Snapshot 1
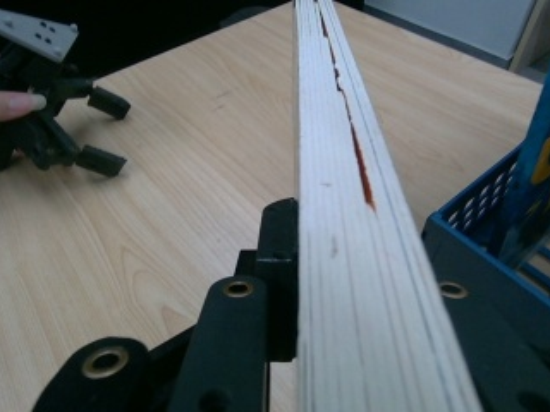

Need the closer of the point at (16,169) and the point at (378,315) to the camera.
The point at (378,315)
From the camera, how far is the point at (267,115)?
421 millimetres
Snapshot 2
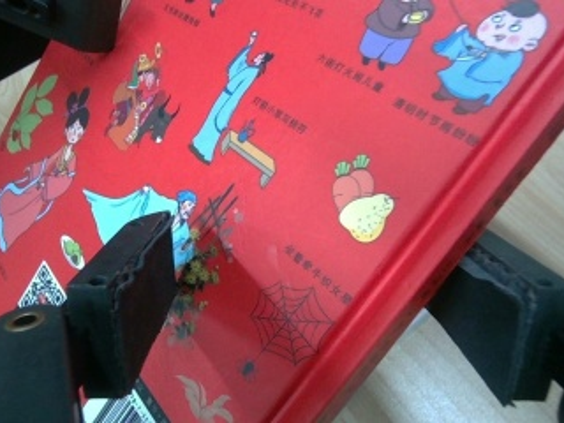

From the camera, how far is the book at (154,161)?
101 millimetres
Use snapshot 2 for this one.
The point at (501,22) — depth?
67 millimetres
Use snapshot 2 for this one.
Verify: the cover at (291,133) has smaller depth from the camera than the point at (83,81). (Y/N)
Y
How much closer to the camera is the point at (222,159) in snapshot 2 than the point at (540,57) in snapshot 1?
1417 millimetres
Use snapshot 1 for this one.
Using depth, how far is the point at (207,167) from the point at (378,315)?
330 millimetres
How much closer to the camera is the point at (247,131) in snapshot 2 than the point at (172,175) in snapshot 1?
284 millimetres
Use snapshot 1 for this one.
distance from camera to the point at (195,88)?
468 millimetres
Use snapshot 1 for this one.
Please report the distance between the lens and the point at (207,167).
374 millimetres
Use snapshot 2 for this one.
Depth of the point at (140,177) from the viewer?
103 millimetres
